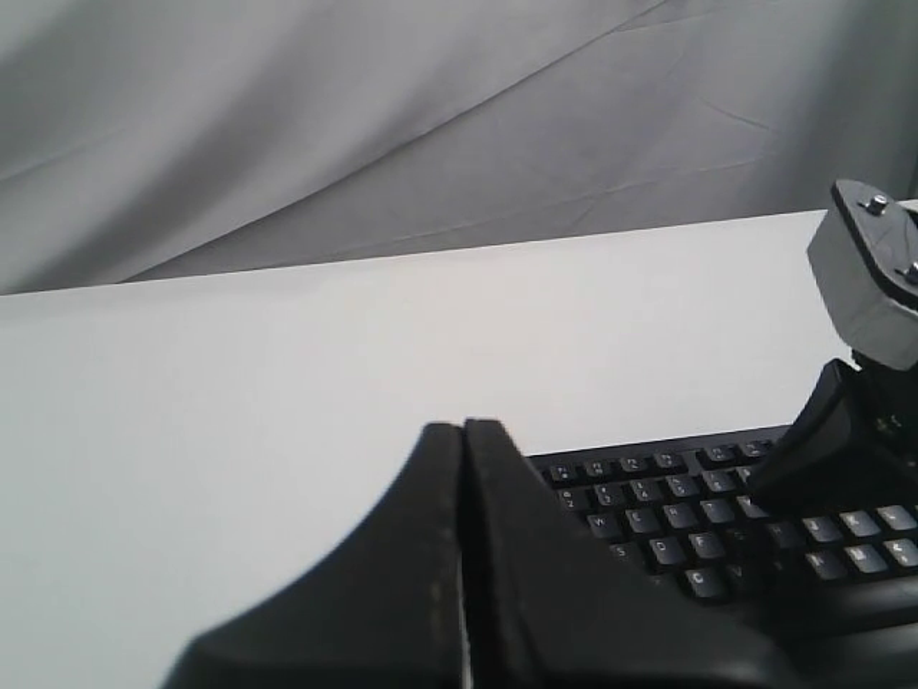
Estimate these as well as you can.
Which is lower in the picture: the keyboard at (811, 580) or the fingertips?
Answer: the keyboard at (811, 580)
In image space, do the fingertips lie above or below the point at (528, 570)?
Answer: above
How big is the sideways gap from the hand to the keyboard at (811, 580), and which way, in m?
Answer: right: 0.155 meters
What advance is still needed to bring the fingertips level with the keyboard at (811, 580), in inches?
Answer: 6.0 inches
